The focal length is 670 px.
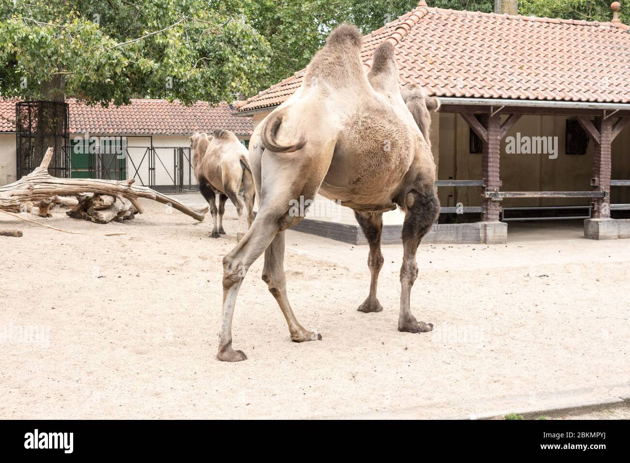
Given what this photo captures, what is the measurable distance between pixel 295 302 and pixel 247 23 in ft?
49.3

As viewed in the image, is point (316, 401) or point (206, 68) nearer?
point (316, 401)

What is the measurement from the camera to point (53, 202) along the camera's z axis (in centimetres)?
1301

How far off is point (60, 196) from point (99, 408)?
10.4 m

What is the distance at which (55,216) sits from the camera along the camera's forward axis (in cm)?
1364

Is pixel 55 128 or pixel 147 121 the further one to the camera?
pixel 147 121

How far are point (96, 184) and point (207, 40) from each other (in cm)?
721

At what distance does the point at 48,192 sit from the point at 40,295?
587 cm

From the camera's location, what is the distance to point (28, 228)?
1151 centimetres

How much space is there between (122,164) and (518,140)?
870 inches

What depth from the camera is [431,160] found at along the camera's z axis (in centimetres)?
583

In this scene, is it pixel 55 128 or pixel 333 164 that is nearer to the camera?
pixel 333 164

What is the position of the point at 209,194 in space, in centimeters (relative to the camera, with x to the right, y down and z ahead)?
(-206, -72, 1304)

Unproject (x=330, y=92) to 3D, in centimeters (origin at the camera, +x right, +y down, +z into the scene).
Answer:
(12, -103, 496)

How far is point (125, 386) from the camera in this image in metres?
4.26

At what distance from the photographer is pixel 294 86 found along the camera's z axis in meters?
15.6

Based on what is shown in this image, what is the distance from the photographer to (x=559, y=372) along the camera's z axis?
15.3 ft

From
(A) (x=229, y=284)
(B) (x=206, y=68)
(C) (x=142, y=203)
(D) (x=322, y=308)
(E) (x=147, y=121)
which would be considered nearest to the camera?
(A) (x=229, y=284)

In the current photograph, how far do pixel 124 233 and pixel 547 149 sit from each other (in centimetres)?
1158

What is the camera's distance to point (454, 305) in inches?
280

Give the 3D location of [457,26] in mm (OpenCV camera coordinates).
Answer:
(3270, -4691, 15328)

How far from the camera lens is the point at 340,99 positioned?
4.96 meters
